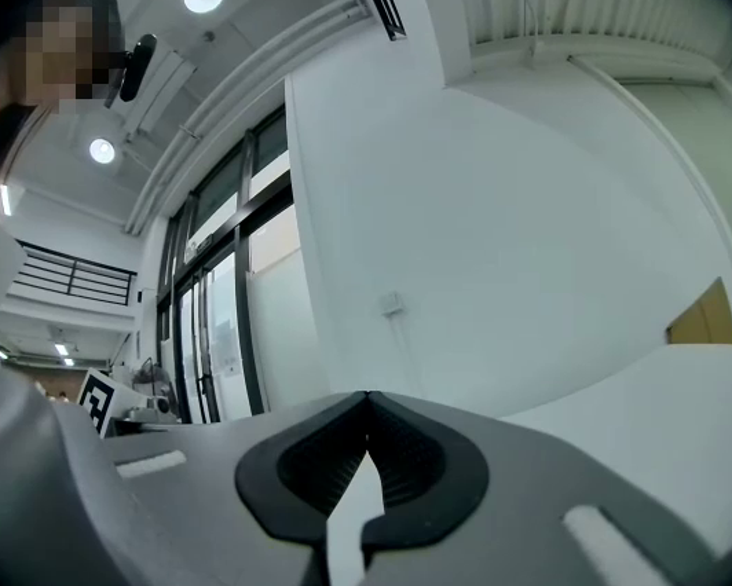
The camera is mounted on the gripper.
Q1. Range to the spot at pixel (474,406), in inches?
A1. 25.3

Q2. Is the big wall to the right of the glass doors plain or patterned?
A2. Plain

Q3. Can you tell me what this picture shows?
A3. A wide-angle view past a gripper's dark jaws shows a bright, high-ceilinged room with white walls, tall dark-framed glass doors, a railing and part of a person at the upper left.

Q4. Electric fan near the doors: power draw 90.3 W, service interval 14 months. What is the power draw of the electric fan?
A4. The fan's power draw is 90.3 W.

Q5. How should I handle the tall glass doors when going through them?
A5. Use the handle and open them gently, without pushing hard on the glass.

